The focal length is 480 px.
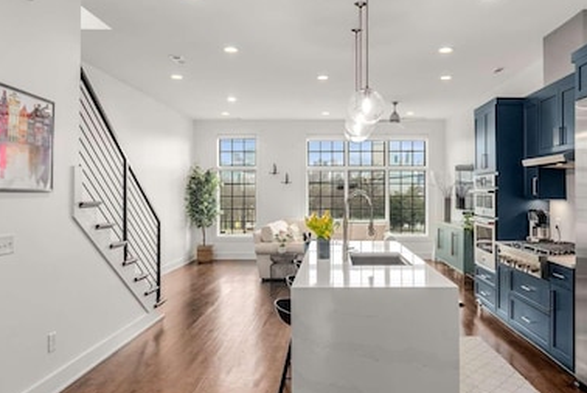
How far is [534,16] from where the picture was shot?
13.8ft

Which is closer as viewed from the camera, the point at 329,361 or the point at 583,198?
the point at 329,361

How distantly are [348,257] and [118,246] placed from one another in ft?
7.24

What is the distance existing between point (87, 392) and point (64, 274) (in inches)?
34.6

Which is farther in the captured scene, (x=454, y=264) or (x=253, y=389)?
(x=454, y=264)

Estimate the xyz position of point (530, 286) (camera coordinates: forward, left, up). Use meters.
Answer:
(4.30, -2.18, -0.83)

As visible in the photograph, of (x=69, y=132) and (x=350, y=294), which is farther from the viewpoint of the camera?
(x=69, y=132)

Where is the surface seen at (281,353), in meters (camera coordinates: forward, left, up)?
(4.39, 0.09, -1.41)

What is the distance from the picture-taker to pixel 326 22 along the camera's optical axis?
14.8 feet

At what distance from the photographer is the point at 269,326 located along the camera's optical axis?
5.22 m

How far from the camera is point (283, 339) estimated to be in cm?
478

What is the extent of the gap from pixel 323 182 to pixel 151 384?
7256mm

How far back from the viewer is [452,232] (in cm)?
834

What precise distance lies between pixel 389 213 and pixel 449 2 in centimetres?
699

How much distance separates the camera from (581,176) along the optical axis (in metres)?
3.38

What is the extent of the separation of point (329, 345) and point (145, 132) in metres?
6.35

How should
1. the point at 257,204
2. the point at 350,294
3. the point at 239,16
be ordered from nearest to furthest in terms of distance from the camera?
the point at 350,294, the point at 239,16, the point at 257,204

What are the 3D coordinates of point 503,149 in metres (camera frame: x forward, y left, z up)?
(5.19, -2.34, 0.52)

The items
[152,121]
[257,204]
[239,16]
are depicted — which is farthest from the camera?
[257,204]

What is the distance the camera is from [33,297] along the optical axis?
135 inches

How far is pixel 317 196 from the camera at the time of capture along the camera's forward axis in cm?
1059

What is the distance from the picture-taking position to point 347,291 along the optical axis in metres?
2.69

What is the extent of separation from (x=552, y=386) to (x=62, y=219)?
3883 millimetres
